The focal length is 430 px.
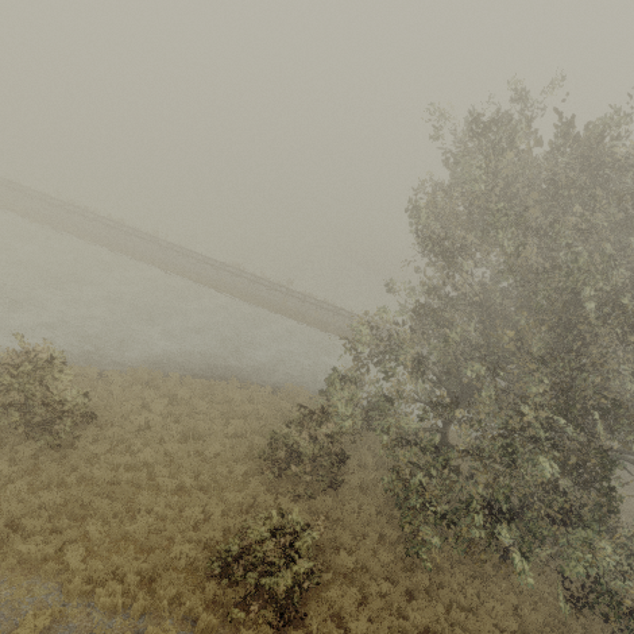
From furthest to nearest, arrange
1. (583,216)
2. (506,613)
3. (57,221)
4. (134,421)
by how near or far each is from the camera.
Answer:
(57,221)
(134,421)
(506,613)
(583,216)

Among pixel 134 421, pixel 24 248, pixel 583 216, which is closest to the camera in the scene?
pixel 583 216

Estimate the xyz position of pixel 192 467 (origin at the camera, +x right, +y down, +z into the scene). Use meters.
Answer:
(-4.23, 5.24, 15.03)

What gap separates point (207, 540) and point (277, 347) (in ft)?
51.8

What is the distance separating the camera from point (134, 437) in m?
15.5

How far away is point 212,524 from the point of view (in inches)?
512

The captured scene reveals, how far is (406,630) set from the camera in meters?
11.5

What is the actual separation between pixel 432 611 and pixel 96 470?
10846 mm

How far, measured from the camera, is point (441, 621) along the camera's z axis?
11975mm

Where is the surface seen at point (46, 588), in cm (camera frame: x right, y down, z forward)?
(-611, 624, 1007)

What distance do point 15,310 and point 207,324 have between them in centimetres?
919

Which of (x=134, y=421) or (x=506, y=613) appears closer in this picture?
(x=506, y=613)

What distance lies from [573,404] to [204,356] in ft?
58.9

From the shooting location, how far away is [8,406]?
13.3 m

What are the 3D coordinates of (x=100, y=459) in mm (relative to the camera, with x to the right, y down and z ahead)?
(-6881, 4649, 14368)

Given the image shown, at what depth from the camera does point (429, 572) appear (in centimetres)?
1394

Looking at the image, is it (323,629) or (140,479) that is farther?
(140,479)

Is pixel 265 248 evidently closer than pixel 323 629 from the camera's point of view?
No

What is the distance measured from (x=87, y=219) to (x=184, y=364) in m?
19.7

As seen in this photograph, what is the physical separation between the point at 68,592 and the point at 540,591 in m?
15.0

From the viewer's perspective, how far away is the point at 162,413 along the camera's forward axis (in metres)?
17.0
